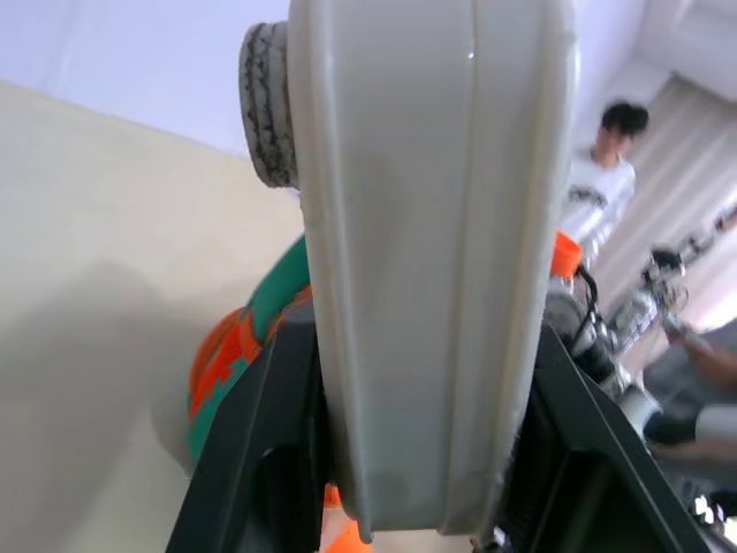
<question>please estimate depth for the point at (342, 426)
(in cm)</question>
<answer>Around 6.4 centimeters.</answer>
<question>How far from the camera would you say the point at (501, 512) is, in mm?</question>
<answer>Around 69 millimeters.</answer>
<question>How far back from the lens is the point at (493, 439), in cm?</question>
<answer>Around 6.3 centimeters.</answer>
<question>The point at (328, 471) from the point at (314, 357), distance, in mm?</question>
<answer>Around 18 millimeters.</answer>
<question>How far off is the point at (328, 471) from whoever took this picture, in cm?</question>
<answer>Around 6.9 centimeters.</answer>
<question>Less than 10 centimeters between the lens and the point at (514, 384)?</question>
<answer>Yes.</answer>
